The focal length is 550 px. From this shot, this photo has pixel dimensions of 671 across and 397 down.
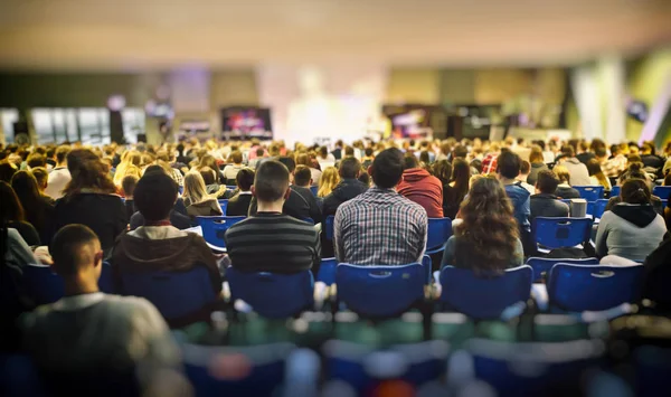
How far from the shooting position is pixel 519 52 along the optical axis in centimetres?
1384

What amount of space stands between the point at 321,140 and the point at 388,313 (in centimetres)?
1788

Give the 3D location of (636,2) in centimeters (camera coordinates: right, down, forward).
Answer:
(347, -225, 634)

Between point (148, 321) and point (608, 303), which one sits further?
point (608, 303)

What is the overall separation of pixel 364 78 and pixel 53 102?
12.8m

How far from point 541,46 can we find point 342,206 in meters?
10.3

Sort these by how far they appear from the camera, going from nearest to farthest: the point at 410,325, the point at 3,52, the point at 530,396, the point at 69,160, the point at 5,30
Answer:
the point at 530,396, the point at 410,325, the point at 69,160, the point at 5,30, the point at 3,52

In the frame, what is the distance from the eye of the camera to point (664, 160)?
30.8 feet

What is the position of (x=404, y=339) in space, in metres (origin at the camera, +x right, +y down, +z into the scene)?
(0.32, 0.65, 2.54)

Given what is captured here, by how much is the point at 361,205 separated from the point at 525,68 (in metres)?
21.9

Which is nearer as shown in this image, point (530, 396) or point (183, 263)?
point (530, 396)

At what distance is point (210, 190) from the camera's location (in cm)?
631

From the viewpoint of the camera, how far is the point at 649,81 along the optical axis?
1594cm

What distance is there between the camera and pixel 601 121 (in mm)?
19125

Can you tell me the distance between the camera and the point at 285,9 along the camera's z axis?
255 inches

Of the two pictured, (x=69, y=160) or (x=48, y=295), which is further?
(x=69, y=160)

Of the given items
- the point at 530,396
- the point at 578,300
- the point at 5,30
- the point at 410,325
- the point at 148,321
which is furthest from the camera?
the point at 5,30

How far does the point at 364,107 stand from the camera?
22.3m

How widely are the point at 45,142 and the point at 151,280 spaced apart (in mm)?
22116

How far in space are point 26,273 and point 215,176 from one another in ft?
12.0

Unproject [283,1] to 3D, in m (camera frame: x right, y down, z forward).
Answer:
(-0.56, -2.14, 5.98)

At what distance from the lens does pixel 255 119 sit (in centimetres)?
2270

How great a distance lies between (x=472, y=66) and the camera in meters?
22.4
